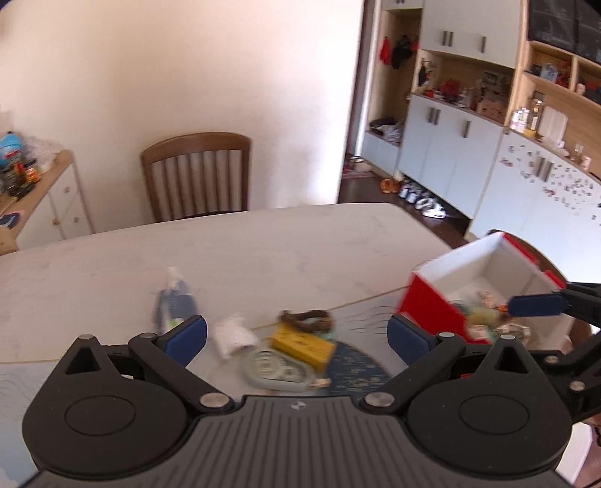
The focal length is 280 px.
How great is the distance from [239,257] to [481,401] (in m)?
0.455

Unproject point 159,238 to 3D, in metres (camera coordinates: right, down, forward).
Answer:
(-0.267, -0.024, 0.501)

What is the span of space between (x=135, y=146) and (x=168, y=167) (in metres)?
0.179

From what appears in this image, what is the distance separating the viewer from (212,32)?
0.803m

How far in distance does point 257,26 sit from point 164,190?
2.562ft

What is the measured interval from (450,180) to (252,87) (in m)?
1.777

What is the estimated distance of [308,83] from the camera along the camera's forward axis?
3.573 feet

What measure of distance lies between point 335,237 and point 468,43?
85.31 inches

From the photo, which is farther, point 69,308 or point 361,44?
point 361,44

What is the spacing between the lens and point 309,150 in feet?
4.272

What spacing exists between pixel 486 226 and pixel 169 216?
6.906ft

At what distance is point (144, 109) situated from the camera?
88.4 centimetres

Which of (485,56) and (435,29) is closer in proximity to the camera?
(485,56)

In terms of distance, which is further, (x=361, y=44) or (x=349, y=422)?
(x=361, y=44)

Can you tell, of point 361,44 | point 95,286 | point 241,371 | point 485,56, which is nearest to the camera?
point 241,371

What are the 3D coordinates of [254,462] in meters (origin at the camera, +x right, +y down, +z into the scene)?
(-0.008, 0.040, 0.041)

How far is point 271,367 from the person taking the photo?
307 millimetres

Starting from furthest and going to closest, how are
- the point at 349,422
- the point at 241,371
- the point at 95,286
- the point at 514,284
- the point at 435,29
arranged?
the point at 435,29, the point at 514,284, the point at 95,286, the point at 241,371, the point at 349,422

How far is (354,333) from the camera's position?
37.3cm

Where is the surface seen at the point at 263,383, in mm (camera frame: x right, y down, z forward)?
(-38, 149, 289)

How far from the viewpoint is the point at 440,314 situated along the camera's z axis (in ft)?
0.971

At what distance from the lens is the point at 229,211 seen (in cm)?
123.8

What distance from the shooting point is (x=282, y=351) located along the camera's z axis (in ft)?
1.072
